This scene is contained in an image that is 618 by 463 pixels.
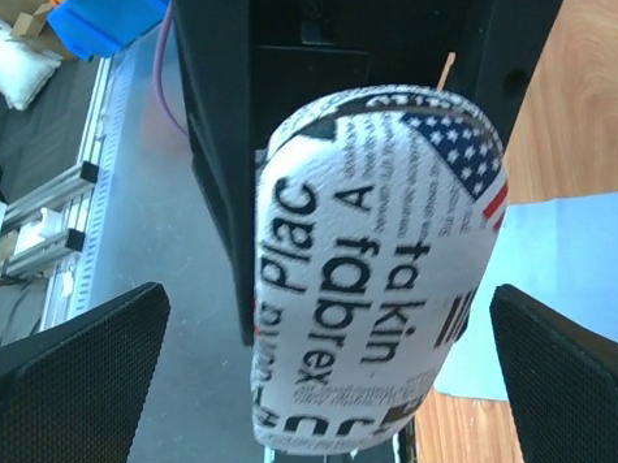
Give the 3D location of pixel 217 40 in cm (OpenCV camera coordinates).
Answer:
(-2.3, -4.9, 14.4)

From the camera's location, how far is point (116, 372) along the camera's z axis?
122 mm

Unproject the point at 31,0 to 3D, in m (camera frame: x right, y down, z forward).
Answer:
(-1.701, -1.425, 3.540)

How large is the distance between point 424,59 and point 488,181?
0.245 ft

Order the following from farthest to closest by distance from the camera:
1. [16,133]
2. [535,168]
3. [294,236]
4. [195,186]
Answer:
[16,133] → [195,186] → [535,168] → [294,236]

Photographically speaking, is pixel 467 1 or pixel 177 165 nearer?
pixel 467 1

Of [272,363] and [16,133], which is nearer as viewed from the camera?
[272,363]

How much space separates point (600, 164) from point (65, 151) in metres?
2.971

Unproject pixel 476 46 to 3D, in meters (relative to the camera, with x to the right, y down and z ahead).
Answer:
(0.049, -0.054, 0.158)

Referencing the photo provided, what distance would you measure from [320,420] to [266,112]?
0.104 m

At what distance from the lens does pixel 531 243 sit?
1.224ft

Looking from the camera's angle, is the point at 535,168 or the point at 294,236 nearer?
the point at 294,236

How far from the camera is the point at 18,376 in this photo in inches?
3.50

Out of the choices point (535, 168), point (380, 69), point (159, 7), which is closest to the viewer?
point (380, 69)

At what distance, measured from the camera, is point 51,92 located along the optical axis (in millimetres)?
3438

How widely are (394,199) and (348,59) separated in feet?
0.254

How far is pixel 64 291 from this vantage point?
0.794m

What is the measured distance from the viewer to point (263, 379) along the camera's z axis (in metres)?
0.168

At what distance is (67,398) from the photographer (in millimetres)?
102

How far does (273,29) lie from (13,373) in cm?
12.9

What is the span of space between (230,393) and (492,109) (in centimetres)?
41.6

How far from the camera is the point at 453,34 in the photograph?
6.76 inches

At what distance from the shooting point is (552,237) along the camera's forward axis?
365 millimetres
